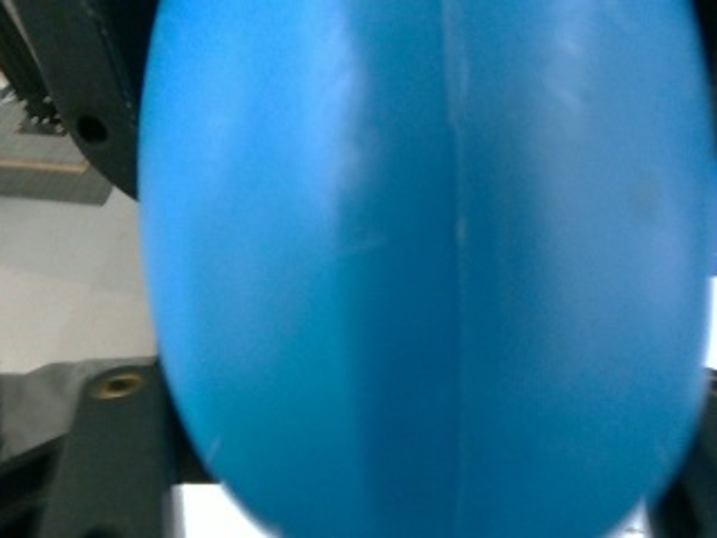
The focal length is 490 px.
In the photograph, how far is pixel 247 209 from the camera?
0.048 metres

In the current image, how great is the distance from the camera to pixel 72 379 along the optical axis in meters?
0.432

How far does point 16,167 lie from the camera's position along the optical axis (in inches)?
55.45

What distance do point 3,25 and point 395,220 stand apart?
63.76 inches

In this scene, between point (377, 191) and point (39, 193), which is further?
point (39, 193)

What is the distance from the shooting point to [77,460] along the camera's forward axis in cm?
6.0

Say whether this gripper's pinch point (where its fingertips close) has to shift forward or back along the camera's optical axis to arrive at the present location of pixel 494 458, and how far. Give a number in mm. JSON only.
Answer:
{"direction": "back", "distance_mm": 60}

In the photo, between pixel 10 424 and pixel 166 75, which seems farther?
pixel 10 424

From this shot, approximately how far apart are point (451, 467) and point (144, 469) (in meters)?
0.038

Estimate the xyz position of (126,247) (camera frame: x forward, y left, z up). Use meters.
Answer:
(1.235, 0.600, 0.055)

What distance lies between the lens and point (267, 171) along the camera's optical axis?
0.047 meters

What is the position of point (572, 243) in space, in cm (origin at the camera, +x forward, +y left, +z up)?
(4.7, -2.0, 0.2)

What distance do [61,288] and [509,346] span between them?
134.6 cm

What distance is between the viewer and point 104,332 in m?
1.094

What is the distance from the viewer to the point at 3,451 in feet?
1.248

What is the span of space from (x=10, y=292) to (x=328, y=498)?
1400 mm

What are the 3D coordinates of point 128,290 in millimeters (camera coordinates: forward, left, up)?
(1160, 558, -52)

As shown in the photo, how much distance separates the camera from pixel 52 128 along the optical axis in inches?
57.71

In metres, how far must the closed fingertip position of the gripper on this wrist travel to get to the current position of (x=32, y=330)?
1.258

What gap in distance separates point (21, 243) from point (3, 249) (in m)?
0.046

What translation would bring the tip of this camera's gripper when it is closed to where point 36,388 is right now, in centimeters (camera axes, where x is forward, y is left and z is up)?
(30.8, 29.1, -10.0)

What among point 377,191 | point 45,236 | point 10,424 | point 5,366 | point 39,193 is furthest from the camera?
point 39,193

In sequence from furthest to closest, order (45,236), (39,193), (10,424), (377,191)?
1. (39,193)
2. (45,236)
3. (10,424)
4. (377,191)

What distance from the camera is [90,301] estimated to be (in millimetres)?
1143

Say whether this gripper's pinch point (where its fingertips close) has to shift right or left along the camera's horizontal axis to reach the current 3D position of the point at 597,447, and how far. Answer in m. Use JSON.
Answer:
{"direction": "right", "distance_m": 0.022}

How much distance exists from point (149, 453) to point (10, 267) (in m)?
1.435
